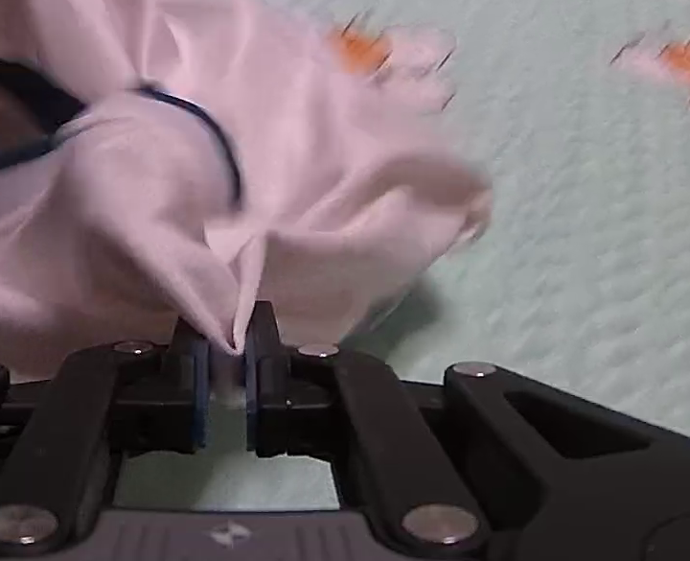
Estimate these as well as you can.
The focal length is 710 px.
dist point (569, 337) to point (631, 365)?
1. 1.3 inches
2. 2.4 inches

1.

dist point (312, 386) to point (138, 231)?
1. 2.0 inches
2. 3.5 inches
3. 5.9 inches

1.

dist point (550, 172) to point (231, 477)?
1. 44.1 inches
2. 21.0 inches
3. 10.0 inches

3.

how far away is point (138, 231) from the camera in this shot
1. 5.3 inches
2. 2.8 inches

1.

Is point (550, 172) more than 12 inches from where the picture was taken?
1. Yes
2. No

1.

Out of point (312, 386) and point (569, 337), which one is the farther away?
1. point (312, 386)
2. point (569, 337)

2.

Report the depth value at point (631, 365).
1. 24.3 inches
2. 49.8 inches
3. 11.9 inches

3.

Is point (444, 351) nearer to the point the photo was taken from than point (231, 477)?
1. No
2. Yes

1.

